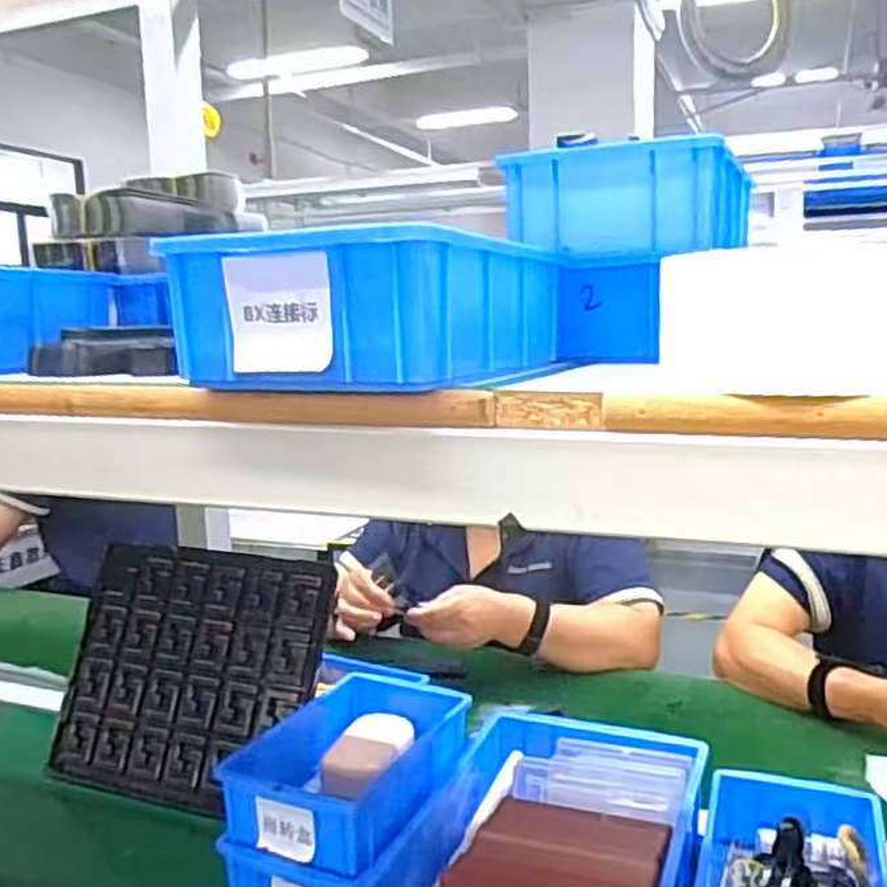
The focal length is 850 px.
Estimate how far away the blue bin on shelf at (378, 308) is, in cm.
42.1
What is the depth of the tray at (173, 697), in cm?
88.4
